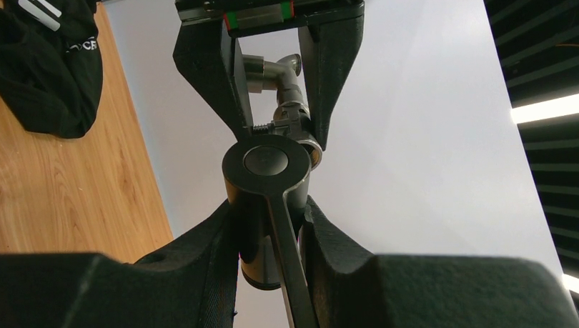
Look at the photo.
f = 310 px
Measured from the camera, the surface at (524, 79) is 2.112 metres away.
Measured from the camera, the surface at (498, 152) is 0.809 metres away.
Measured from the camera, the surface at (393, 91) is 0.785 metres away.
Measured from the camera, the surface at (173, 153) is 0.737 metres away.
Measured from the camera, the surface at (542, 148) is 2.152 metres away.
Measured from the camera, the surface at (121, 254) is 0.480 metres away.
